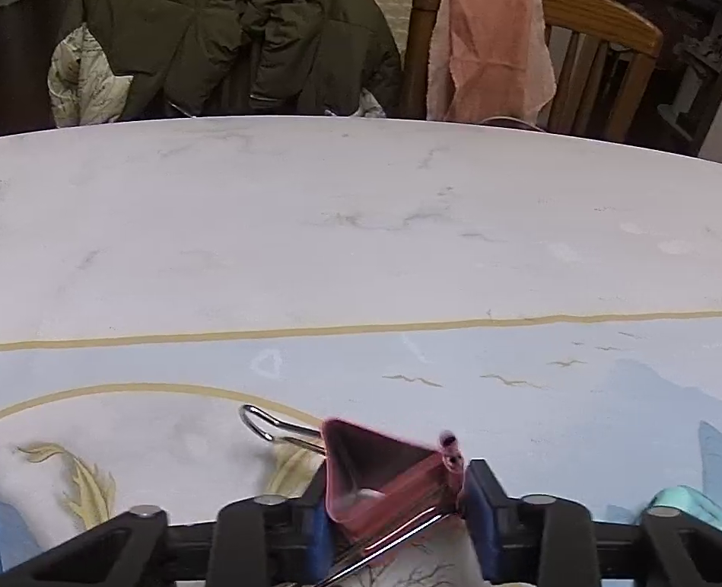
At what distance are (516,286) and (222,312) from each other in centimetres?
13.0

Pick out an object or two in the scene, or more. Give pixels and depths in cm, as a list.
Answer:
- pink metal binder clip [386, 483]: 12.4 cm

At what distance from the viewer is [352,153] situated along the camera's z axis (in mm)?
326

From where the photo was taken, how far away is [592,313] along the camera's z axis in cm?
24.7

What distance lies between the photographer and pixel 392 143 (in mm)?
340

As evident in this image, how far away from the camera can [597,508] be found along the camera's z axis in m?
0.172

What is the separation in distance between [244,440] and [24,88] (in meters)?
2.686

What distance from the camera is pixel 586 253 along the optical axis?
0.282 metres

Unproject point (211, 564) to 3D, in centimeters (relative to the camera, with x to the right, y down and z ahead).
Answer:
(-2.3, 4.0, 7.6)

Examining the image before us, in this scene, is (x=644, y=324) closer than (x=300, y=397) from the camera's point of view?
No

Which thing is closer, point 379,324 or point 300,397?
point 300,397

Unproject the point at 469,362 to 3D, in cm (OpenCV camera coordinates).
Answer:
(4.2, 2.6, 21.7)

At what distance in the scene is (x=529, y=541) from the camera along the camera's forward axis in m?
0.096

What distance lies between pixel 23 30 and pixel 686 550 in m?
3.865

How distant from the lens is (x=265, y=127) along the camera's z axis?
1.119ft

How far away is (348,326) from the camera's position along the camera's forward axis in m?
0.224

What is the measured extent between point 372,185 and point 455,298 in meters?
0.092

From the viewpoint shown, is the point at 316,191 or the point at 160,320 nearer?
the point at 160,320
